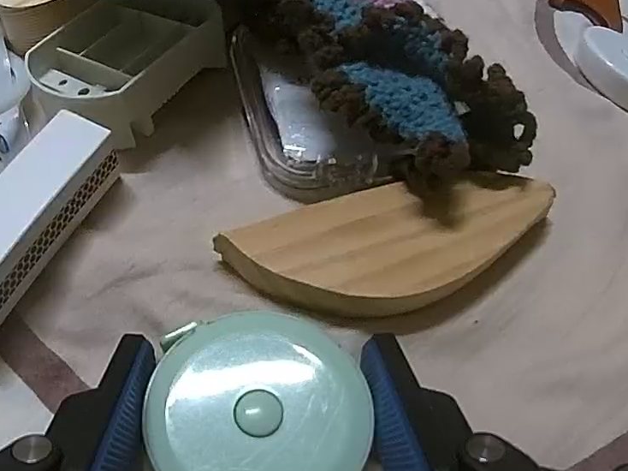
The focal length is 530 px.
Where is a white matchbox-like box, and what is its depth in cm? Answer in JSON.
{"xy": [20, 229], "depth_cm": 11.5}
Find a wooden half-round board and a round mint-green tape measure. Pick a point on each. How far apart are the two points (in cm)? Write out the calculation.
Wooden half-round board: pixel (386, 248), depth ≈ 12.6 cm
Round mint-green tape measure: pixel (258, 422), depth ≈ 9.9 cm
Offset in the image plane ≈ 4.5 cm
Depth offset = 12.6 - 9.9 = 2.7 cm
Distance = √(offset in the image plane² + depth offset²) = √(4.5² + 2.7²) = 5.2 cm
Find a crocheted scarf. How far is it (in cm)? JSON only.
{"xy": [394, 64], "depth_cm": 13.2}
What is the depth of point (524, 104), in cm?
12.4
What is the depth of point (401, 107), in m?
0.125
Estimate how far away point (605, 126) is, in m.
0.177
